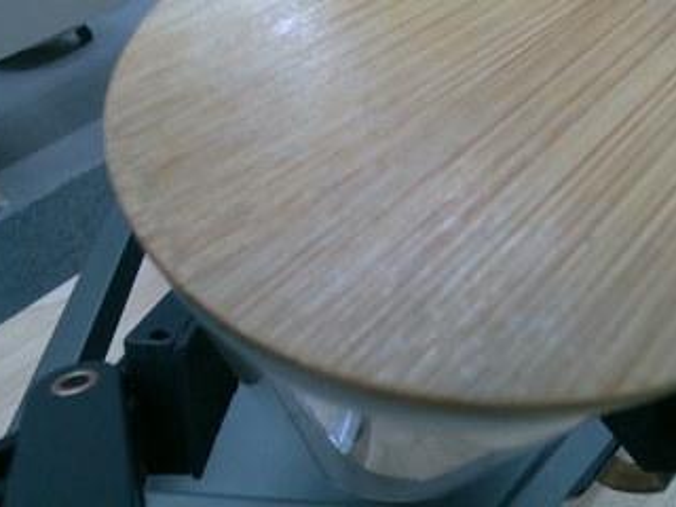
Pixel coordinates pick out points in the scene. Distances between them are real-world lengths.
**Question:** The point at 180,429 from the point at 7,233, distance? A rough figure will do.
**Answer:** approximately 1.5 m

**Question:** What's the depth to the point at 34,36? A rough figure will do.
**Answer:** approximately 1.4 m

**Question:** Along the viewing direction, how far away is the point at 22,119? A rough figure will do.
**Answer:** approximately 1.6 m

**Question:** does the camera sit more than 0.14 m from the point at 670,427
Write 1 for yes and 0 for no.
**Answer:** 0

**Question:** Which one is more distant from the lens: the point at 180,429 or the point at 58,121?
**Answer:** the point at 58,121

